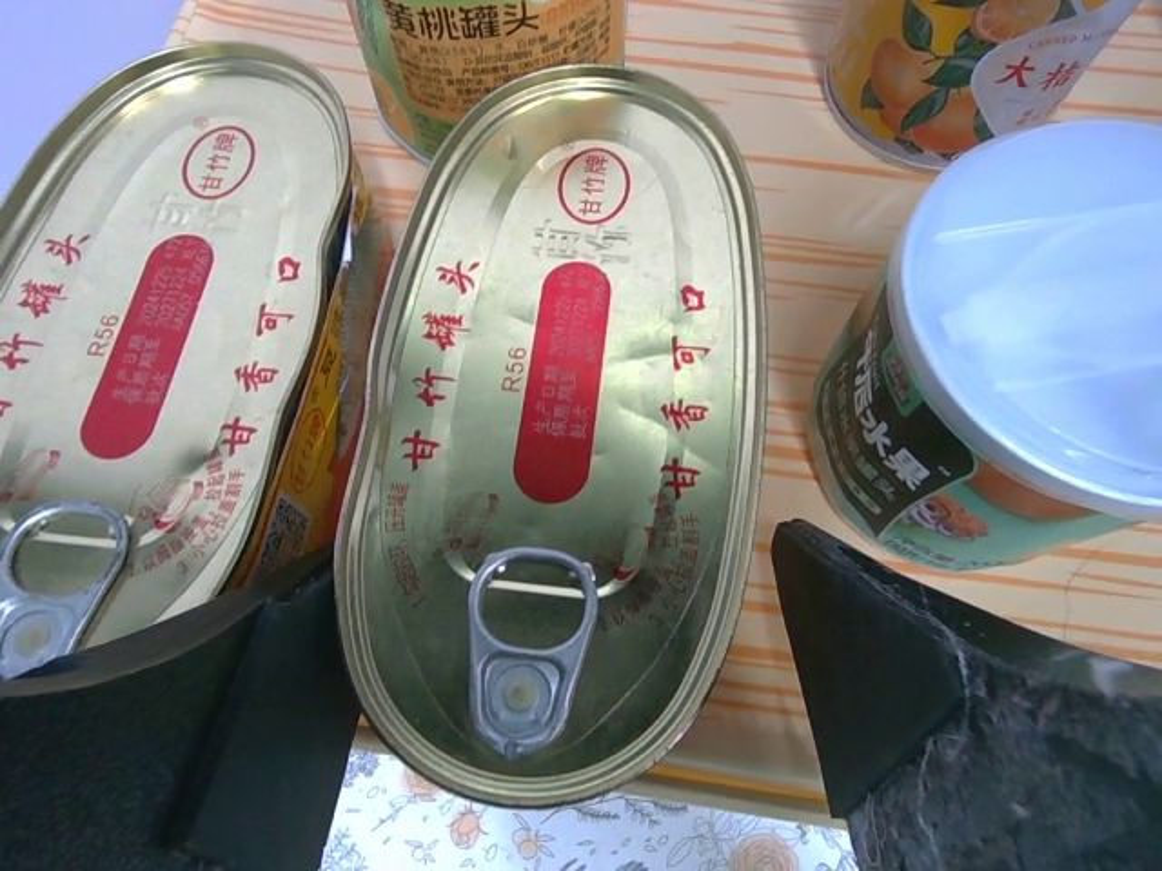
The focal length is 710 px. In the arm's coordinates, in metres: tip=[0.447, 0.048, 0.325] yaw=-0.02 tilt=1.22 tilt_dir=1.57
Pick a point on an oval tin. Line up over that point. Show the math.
Oval tin: pixel (567, 391)
Spot straight below the gripper: (584, 532)
Gap right in the picture ≈ 0.000 m
Gap up in the picture ≈ 0.013 m
Picture right, in the arm's axes = (cos(yaw), sin(yaw)) = (cos(-0.02), sin(-0.02)) = (1.000, -0.020)
Picture up, in the arm's axes = (-sin(yaw), cos(yaw)) = (0.020, 1.000)
Move = gap right × picture right + gap up × picture up = 0.000 × (1.000, -0.020) + 0.013 × (0.020, 1.000) = (0.000, 0.013) m
Target = tip + move = (0.447, 0.048) + (0.000, 0.013) = (0.447, 0.061) m
Distance to move = √(0.000² + 0.013²) = 0.013 m
Lined up already (within 0.02 m)? 0.013 < 0.02, so yes
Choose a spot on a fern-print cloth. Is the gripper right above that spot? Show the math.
Fern-print cloth: pixel (396, 824)
Spot straight below the gripper: (584, 532)
Gap right in the picture ≈ -0.125 m
Gap up in the picture ≈ -0.104 m
Picture right, in the arm's axes = (cos(yaw), sin(yaw)) = (cos(-0.02), sin(-0.02)) = (1.000, -0.020)
Picture up, in the arm's axes = (-sin(yaw), cos(yaw)) = (0.020, 1.000)
Move = gap right × picture right + gap up × picture up = -0.125 × (1.000, -0.020) + (-0.104) × (0.020, 1.000) = (-0.127, -0.101) m
Target = tip + move = (0.447, 0.048) + (-0.127, -0.101) = (0.320, -0.053) m
Distance to move = √((-0.127)² + (-0.101)²) = 0.162 m
Lined up (within 0.02 m)? 0.162 ≥ 0.02, so no
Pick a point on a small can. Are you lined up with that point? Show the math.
Small can: pixel (983, 427)
Spot straight below the gripper: (584, 532)
Gap right in the picture ≈ 0.061 m
Gap up in the picture ≈ 0.004 m
Picture right, in the arm's axes = (cos(yaw), sin(yaw)) = (cos(-0.02), sin(-0.02)) = (1.000, -0.020)
Picture up, in the arm's axes = (-sin(yaw), cos(yaw)) = (0.020, 1.000)
Move = gap right × picture right + gap up × picture up = 0.061 × (1.000, -0.020) + 0.004 × (0.020, 1.000) = (0.061, 0.003) m
Target = tip + move = (0.447, 0.048) + (0.061, 0.003) = (0.508, 0.051) m
Distance to move = √(0.061² + 0.003²) = 0.061 m
Lined up (within 0.02 m)? 0.061 ≥ 0.02, so no
